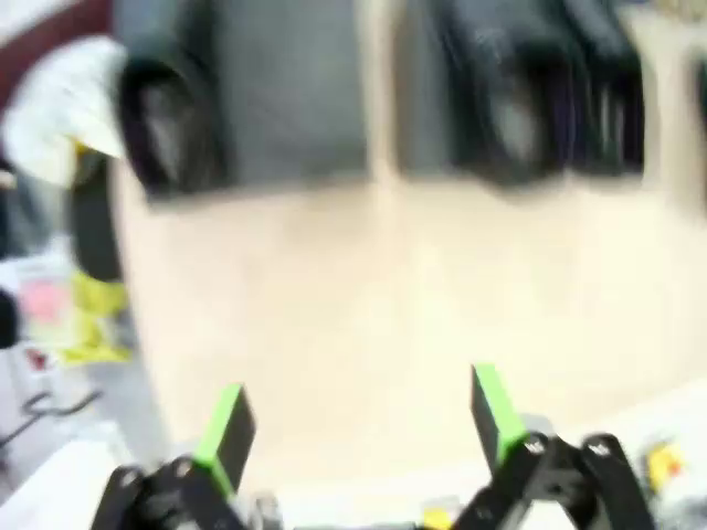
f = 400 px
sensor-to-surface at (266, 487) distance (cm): 45.8
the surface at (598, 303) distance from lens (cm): 43.1
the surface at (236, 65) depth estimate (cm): 29.4
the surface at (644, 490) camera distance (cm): 64.5
